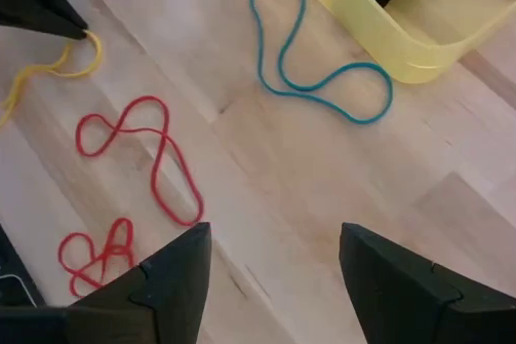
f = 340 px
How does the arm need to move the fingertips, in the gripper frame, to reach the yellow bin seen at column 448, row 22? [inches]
right: 4.0; up: 3.0; forward: 4.4
